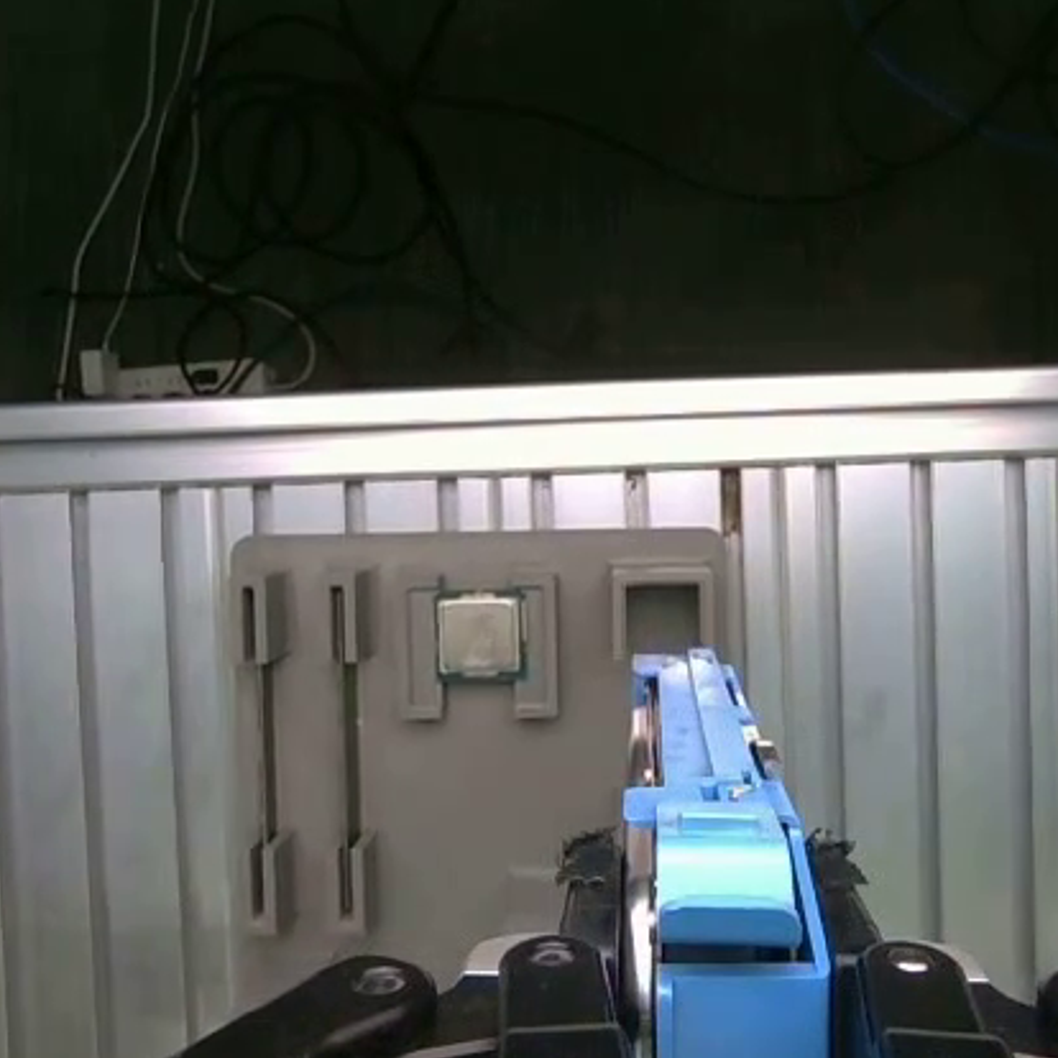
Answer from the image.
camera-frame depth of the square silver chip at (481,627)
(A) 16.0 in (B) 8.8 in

A

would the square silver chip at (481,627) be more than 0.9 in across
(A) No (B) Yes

B

